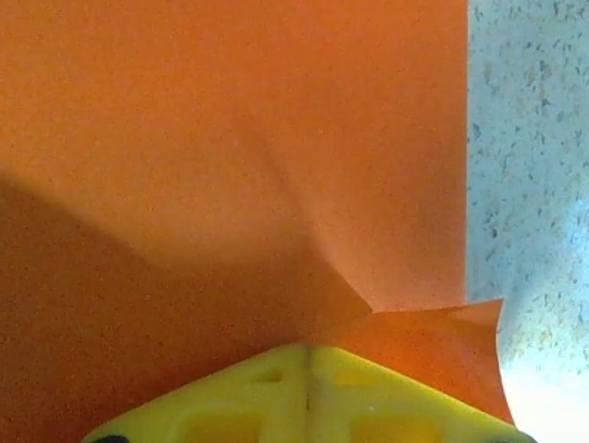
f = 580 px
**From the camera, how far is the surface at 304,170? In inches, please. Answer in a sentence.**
From where the picture was taken, the surface at 304,170 is about 3.7 inches away.

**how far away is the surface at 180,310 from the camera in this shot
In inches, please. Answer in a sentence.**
Looking through the camera, the surface at 180,310 is about 3.2 inches away.

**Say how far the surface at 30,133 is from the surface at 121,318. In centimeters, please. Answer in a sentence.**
The surface at 30,133 and the surface at 121,318 are 2.6 centimeters apart.

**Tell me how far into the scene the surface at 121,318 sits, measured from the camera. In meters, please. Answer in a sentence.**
The camera sees the surface at 121,318 at a depth of 0.077 meters.

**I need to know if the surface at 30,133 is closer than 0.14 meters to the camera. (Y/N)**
Y

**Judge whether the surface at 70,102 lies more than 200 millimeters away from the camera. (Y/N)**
N

